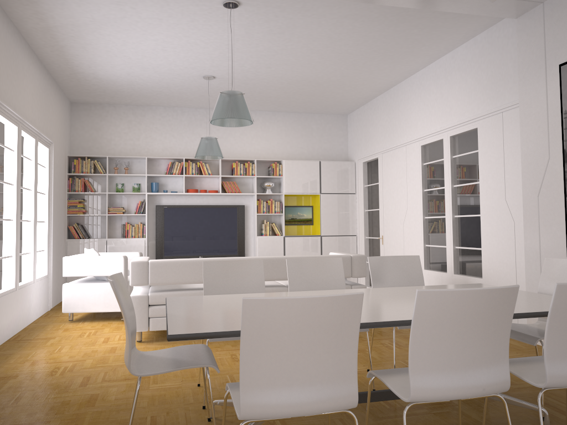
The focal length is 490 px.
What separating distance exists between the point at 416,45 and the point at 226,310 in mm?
4899

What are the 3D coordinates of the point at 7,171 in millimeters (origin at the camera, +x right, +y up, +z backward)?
(-3062, 344, -5447)

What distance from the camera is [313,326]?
185cm

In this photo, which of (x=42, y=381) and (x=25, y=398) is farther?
(x=42, y=381)

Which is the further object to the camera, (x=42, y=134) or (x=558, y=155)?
(x=42, y=134)

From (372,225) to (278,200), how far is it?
6.32 feet

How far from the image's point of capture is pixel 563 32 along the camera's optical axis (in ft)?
14.8

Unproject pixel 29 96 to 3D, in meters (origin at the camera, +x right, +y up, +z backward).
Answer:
(-3.18, 1.32, -6.13)

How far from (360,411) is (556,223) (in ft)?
9.11

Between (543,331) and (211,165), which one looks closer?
(543,331)

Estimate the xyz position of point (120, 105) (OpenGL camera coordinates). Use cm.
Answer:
(-303, 181, -916)

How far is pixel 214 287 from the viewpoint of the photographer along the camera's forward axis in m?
3.72

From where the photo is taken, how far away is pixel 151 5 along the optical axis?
510 cm

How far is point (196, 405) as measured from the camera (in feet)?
10.7

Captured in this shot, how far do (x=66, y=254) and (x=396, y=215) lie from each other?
18.6ft

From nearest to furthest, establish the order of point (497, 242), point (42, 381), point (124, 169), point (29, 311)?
1. point (42, 381)
2. point (497, 242)
3. point (29, 311)
4. point (124, 169)

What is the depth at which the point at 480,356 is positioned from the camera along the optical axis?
2061 millimetres

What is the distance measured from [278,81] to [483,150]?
338 cm

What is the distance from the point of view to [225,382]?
148 inches

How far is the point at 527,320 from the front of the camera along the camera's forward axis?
4.96 meters

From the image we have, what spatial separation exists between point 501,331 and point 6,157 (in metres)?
5.30

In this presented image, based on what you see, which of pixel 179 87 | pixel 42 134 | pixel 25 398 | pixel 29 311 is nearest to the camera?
pixel 25 398

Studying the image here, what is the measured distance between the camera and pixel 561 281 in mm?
3417
